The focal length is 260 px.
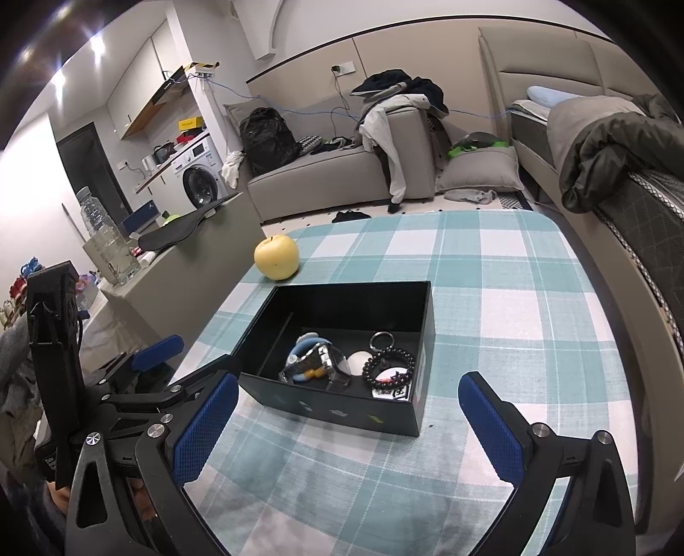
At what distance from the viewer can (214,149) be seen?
5.377 feet

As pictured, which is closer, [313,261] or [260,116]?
[313,261]

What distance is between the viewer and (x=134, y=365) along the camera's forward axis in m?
0.166

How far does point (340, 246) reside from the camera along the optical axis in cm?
47.0

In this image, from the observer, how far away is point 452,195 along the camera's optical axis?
4.099 ft

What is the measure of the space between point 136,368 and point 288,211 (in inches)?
62.79

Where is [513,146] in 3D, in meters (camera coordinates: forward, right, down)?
(1.201, 1.013, -0.926)

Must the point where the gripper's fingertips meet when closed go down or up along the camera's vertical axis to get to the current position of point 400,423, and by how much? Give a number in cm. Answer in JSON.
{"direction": "down", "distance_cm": 5.9}

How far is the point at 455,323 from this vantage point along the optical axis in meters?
0.272

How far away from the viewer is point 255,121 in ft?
4.356

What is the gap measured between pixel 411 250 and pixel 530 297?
0.197m

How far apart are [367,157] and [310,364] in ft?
3.982

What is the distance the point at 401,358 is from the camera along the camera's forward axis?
0.251 meters

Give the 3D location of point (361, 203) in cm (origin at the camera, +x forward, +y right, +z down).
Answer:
(149.4, 6.7, -54.8)

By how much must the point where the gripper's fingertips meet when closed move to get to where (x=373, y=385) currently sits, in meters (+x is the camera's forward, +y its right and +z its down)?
(0.103, 0.021, 0.045)

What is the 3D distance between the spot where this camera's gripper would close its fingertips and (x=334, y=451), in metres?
0.127

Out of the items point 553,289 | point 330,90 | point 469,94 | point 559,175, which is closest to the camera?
point 553,289

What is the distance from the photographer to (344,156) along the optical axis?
4.061 feet

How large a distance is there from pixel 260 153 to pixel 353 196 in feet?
2.235

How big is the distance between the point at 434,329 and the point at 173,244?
467mm

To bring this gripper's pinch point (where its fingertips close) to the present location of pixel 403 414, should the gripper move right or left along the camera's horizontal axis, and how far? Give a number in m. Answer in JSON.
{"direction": "right", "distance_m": 0.036}

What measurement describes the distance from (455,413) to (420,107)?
1344 millimetres

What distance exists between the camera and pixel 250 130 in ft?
4.401

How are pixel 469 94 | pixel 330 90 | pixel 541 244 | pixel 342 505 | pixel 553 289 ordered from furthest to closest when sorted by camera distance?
pixel 330 90, pixel 469 94, pixel 541 244, pixel 553 289, pixel 342 505

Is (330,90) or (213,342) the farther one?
(330,90)

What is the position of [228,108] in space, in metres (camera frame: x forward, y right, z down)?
(1.443, -0.909, -1.404)

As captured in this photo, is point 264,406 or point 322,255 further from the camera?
point 322,255
